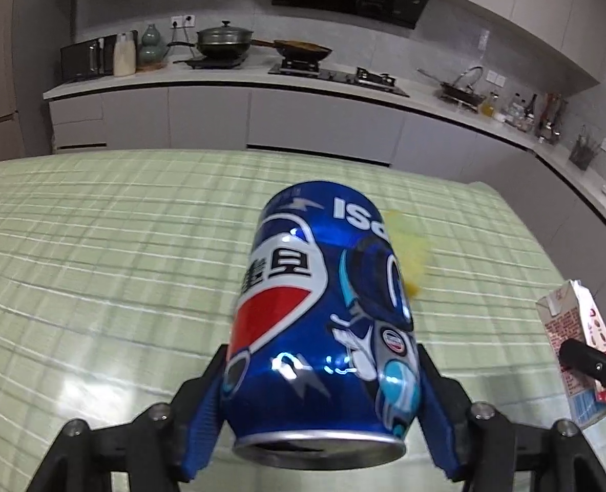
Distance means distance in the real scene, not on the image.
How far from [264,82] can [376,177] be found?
121.4cm

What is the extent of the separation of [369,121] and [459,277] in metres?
1.38

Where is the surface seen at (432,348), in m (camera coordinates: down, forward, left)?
(0.088, 0.244, -0.112)

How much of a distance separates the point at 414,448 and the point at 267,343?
168mm

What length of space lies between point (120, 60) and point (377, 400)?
203.2 cm

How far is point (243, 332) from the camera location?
0.10 metres

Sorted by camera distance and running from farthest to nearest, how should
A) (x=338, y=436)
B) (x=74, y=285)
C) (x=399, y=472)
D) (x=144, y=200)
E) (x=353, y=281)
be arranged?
(x=144, y=200) → (x=74, y=285) → (x=399, y=472) → (x=353, y=281) → (x=338, y=436)

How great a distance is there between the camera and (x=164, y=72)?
144.9 centimetres

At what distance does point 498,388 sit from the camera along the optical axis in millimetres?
215

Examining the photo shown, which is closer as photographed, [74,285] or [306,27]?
[74,285]

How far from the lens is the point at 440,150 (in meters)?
1.59

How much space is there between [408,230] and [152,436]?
0.33 metres

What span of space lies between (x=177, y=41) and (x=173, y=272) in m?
2.15

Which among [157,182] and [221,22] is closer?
[157,182]

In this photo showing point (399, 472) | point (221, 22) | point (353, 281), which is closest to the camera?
point (353, 281)

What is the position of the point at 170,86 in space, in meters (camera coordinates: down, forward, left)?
(-0.851, 1.396, 0.705)

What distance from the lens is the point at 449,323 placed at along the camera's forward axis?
0.27m

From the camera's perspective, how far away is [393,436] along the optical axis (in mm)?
75

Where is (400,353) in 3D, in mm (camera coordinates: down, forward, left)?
(33, 88, -30)

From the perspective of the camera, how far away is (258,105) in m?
1.48

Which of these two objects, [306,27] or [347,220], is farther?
[306,27]

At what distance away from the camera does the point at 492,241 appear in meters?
0.39

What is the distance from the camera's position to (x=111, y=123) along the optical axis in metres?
1.50
